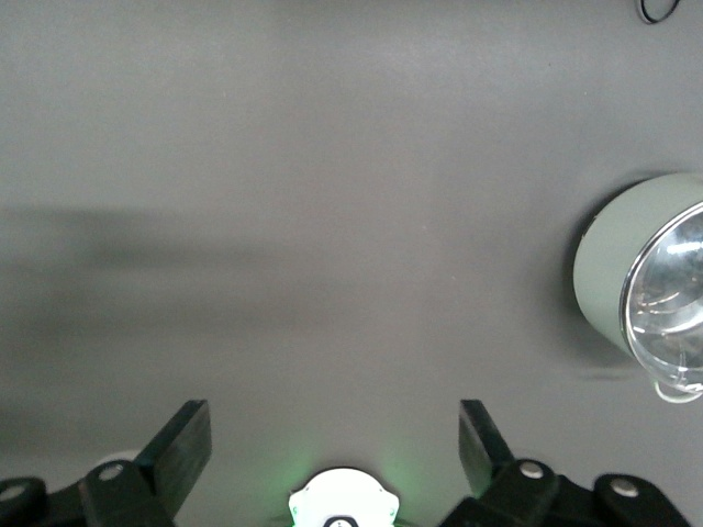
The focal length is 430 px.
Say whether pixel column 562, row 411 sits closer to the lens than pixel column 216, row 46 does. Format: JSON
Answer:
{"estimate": false}
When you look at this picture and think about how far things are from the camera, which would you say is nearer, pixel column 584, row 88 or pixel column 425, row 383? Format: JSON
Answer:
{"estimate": "pixel column 584, row 88"}
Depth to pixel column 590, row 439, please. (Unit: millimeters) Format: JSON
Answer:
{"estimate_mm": 691}
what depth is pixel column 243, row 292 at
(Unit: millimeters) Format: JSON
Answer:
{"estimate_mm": 607}
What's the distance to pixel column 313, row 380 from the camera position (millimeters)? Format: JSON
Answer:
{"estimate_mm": 652}
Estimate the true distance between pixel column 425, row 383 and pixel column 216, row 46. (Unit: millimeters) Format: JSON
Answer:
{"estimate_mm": 545}
